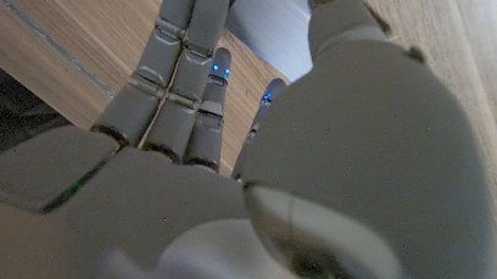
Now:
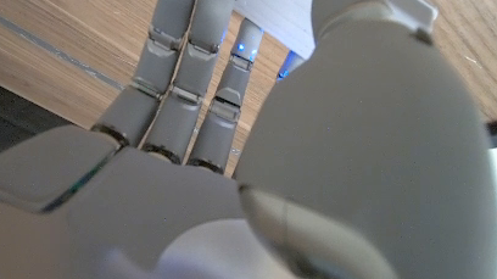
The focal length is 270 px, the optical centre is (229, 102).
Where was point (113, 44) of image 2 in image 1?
[70, 15]
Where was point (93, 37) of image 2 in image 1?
[49, 1]
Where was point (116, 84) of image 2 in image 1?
[66, 53]
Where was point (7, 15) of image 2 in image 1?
out of view
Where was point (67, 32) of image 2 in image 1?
out of view
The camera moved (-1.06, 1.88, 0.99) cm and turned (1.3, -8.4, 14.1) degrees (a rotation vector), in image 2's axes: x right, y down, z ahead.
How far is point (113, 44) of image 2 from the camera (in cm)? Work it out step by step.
Match in image 1: (70, 15)
Lens distortion: small, but non-square pixels can throw off triangulation
Depth ≈ 29.4 cm
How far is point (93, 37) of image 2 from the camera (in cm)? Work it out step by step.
Match in image 1: (49, 1)
Lens distortion: small, but non-square pixels can throw off triangulation
Depth ≈ 29.4 cm
